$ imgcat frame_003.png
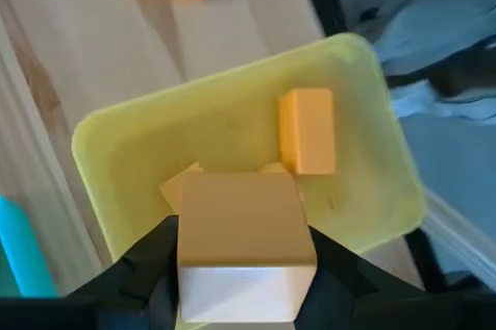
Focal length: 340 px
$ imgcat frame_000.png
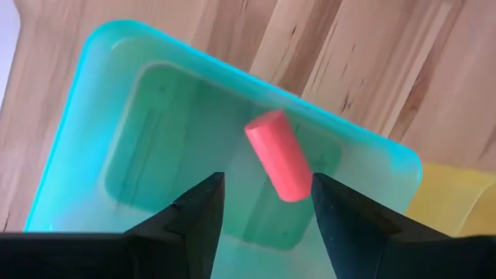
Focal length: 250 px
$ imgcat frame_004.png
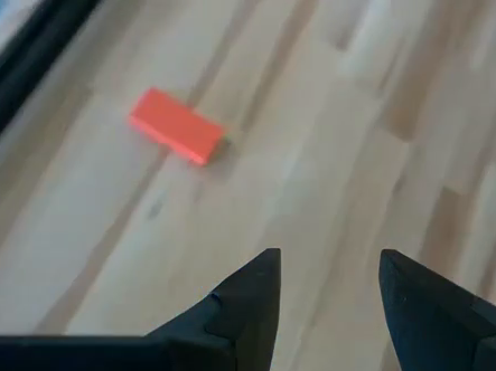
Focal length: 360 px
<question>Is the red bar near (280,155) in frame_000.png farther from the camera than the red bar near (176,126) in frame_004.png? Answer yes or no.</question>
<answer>No</answer>
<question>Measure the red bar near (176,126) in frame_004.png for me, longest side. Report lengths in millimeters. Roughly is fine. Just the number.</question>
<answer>61</answer>
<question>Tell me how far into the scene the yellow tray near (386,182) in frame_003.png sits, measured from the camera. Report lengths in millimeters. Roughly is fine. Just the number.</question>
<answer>238</answer>
